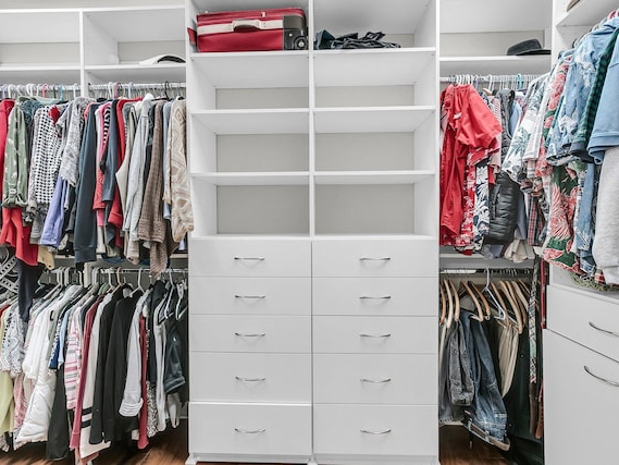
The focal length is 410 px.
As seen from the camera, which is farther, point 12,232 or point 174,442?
point 174,442

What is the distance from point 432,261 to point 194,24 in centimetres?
154

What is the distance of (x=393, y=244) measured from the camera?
5.99 ft

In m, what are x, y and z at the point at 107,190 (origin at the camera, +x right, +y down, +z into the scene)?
(-0.85, -0.18, 1.74)

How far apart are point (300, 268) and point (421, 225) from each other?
2.21 ft

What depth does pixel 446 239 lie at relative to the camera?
1953 mm

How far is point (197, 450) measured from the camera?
189 cm

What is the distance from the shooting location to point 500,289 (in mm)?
2105

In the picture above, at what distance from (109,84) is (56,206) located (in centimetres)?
73

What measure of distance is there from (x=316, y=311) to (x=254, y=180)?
72 centimetres

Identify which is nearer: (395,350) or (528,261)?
(395,350)

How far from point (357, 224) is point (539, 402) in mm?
1181

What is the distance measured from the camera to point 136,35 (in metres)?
2.27

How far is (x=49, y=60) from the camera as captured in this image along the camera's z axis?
241 cm

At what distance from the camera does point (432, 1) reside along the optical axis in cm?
188

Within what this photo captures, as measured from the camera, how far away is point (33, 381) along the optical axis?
1.84 meters

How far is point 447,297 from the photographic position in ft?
6.67

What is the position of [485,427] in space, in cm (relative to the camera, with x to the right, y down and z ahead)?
(80, 88, 189)

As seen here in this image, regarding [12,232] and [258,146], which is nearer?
[12,232]

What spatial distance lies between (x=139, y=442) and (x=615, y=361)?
1858 millimetres

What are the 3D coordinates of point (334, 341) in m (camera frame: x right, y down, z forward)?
(0.11, 0.49, 1.85)
